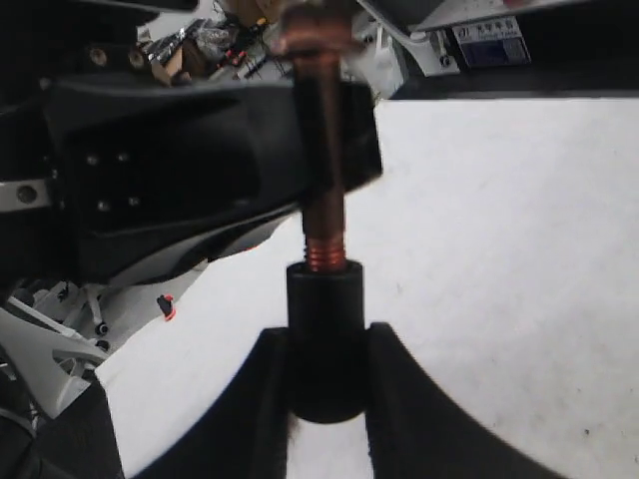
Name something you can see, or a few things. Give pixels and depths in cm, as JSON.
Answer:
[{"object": "sleeve", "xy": [325, 299], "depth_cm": 10.7}, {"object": "bolt", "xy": [321, 130], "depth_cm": 10.8}]

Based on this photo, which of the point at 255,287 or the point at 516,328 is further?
the point at 255,287

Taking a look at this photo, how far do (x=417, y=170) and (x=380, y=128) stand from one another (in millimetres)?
170

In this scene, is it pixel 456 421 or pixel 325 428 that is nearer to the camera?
pixel 456 421

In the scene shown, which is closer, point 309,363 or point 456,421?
point 456,421

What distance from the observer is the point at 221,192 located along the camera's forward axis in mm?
123

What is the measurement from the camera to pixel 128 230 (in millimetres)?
136

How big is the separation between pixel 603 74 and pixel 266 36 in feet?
6.02

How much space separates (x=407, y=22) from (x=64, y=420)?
1.19 m

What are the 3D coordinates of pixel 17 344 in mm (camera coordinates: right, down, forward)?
(-616, 257, 998)

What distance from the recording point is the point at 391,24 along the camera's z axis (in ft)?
4.40

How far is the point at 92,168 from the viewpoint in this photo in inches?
5.25

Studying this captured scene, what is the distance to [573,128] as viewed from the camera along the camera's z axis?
1.655 ft

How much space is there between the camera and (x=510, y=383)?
1.130 feet

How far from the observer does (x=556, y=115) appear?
537 millimetres

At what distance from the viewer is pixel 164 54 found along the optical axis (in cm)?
195.5

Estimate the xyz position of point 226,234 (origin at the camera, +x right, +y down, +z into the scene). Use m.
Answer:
(-0.028, 0.005, 0.144)

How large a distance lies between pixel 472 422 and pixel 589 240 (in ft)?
1.21
